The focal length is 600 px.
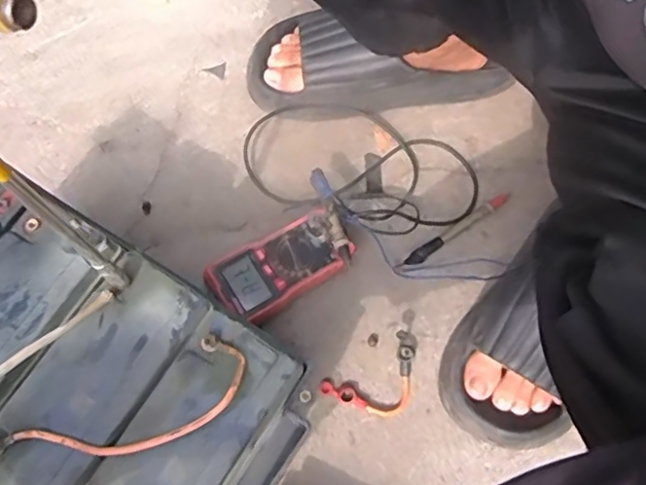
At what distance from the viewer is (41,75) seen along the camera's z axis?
2.133ft

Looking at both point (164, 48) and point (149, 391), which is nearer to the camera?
point (149, 391)

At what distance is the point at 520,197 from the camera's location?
2.036ft

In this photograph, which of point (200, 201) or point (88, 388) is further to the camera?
point (200, 201)

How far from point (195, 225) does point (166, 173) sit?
0.217ft

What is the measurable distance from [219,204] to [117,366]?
254 millimetres

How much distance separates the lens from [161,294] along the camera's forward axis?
40.4 cm

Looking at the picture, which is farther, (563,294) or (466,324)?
(466,324)

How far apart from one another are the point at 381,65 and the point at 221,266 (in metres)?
0.255

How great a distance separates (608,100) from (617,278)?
0.587 feet

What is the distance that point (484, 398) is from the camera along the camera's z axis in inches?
21.16

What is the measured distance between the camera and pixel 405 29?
527mm

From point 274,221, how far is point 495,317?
227 mm

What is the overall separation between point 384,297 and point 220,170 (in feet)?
0.705

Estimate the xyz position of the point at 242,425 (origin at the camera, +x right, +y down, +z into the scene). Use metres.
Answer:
(-0.051, 0.116, 0.378)

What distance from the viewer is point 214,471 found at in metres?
0.368

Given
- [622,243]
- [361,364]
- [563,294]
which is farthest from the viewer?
[361,364]

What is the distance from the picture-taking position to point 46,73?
65.3cm

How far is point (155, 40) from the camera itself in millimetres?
671

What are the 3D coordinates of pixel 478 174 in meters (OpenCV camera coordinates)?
(0.162, -0.071, 0.631)

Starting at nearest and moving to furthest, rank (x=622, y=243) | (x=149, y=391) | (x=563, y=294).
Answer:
(x=622, y=243) → (x=563, y=294) → (x=149, y=391)

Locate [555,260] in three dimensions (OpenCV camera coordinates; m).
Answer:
(0.123, 0.010, 0.322)

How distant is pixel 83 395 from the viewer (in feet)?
1.251
